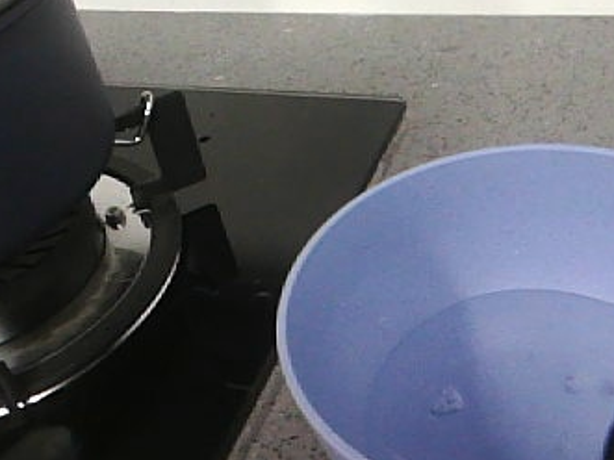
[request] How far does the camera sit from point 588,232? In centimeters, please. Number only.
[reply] 31.7
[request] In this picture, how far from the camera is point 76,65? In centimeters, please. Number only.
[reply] 34.4
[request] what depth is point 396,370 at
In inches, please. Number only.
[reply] 12.6
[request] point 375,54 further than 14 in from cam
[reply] yes
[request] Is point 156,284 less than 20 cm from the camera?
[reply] no
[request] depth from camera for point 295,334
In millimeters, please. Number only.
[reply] 272
